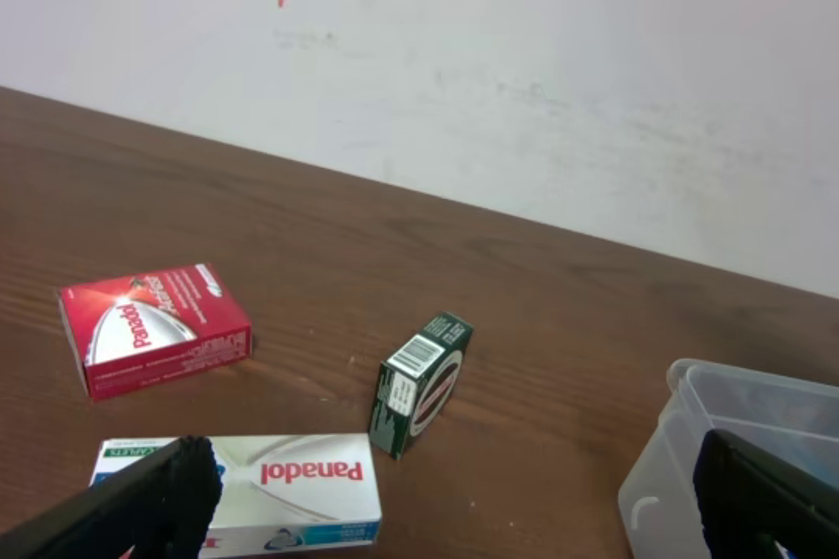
Q: To put the red box at pixel (x=156, y=325) at the image centre by turning the camera, should the camera turn right or left?
A: left
Q: Would the red box at pixel (x=156, y=325) have to move leftward in the picture to reach its centre?
A: no
